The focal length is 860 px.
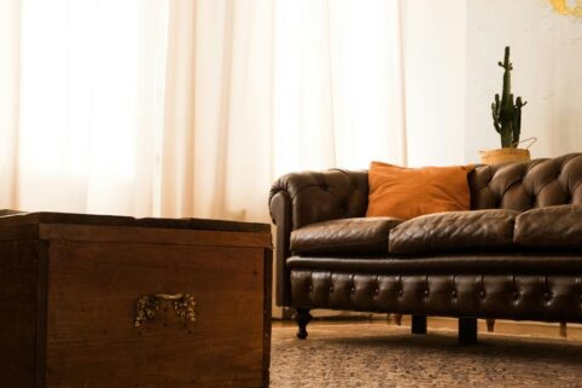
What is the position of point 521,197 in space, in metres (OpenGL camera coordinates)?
(0.96, -0.01, -3.53)

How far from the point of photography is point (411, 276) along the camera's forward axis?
309cm

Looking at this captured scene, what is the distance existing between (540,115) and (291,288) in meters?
2.21

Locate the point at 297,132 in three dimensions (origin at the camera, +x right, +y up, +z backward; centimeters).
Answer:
(4, 37, -528)

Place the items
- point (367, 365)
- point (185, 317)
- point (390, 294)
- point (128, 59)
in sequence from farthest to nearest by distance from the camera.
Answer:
point (128, 59)
point (390, 294)
point (367, 365)
point (185, 317)

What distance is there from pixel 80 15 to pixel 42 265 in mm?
3238

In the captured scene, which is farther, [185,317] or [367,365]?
[367,365]

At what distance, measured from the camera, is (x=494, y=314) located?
2.80 metres

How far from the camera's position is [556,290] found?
260cm

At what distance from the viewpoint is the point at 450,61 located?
18.9ft

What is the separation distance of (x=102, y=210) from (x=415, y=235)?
2.04 meters

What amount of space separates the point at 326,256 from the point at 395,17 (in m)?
2.78

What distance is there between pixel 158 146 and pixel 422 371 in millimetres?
2717

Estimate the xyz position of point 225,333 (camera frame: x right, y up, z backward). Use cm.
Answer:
(-14, -29, -181)

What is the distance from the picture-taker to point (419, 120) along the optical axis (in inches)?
234

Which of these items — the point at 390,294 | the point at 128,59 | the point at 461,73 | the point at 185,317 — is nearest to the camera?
the point at 185,317

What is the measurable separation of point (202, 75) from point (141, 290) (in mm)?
3295

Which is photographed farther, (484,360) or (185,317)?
(484,360)

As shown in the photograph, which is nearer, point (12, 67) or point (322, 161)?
point (12, 67)

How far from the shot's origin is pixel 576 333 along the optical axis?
430 centimetres

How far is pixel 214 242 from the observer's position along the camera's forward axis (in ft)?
5.89

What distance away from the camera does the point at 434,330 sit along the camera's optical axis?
14.1 ft

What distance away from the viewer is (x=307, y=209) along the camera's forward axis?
3726 millimetres
